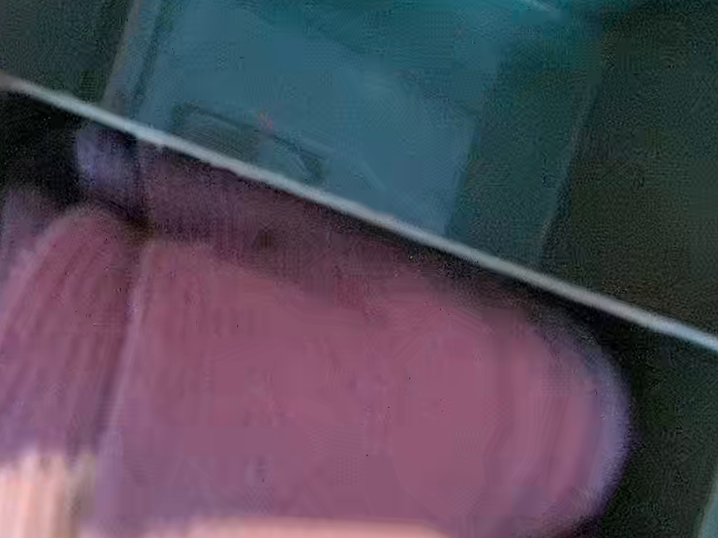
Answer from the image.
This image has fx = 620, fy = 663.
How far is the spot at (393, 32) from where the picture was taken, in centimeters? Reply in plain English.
From where the picture was taken, the spot at (393, 32) is about 14.7 centimeters away.
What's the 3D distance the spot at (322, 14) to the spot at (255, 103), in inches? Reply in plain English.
Straight-line distance, the spot at (322, 14) to the spot at (255, 103): 1.0 inches.
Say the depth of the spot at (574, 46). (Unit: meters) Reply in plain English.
Seen from the camera, the spot at (574, 46) lies at a depth of 0.157 meters.
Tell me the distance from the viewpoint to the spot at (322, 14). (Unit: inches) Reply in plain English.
The camera sees the spot at (322, 14) at a depth of 5.6 inches.
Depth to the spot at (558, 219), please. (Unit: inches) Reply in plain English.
The spot at (558, 219) is at a depth of 6.2 inches.
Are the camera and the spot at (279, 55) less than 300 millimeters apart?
yes
